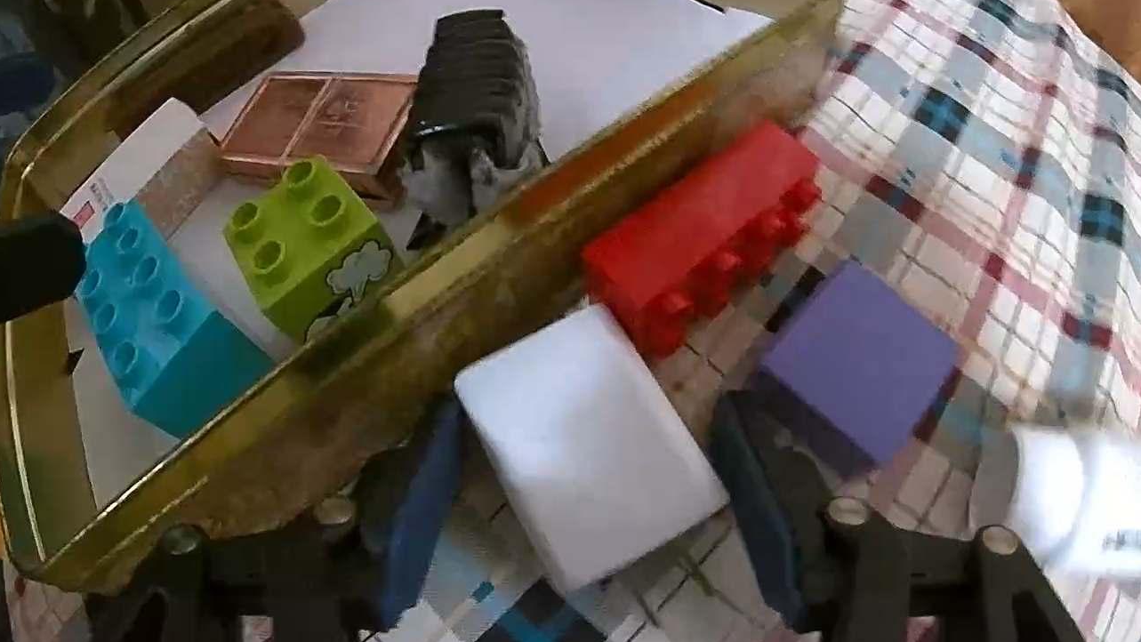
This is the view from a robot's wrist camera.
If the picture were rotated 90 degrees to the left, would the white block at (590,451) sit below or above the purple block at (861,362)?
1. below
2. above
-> 1
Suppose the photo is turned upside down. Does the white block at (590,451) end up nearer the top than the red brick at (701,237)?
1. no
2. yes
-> 2
